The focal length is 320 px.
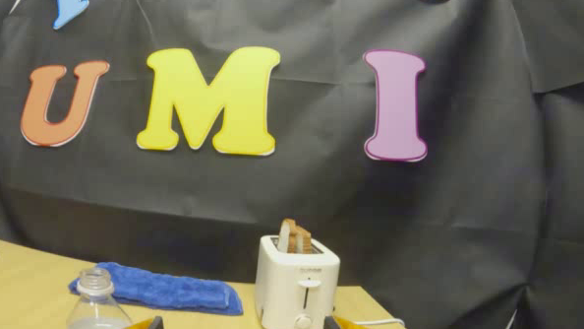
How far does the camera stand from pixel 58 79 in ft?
2.408

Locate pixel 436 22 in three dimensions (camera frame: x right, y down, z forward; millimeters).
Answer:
(395, -428, 695)

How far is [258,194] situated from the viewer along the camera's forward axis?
677 mm

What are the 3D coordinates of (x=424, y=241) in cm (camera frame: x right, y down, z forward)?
(31.0, 19.4, 66.2)

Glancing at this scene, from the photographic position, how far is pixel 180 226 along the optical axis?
66.8 cm

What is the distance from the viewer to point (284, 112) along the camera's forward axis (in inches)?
27.49

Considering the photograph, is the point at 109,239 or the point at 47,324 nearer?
the point at 47,324

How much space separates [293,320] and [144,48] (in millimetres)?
809

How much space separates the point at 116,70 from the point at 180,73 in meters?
0.203

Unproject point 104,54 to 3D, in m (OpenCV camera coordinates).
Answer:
(-0.525, -0.373, 0.741)

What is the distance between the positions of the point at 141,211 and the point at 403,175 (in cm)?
61.0

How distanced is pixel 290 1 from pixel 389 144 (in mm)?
503

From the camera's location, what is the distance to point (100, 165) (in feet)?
2.238

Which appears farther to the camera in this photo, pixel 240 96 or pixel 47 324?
pixel 240 96

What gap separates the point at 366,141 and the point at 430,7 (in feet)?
1.615

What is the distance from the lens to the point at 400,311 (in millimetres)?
651

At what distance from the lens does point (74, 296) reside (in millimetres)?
431

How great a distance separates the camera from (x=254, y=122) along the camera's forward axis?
0.697m

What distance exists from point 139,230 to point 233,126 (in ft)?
1.180

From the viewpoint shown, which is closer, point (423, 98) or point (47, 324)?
point (47, 324)

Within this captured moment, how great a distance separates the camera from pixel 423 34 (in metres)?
0.697
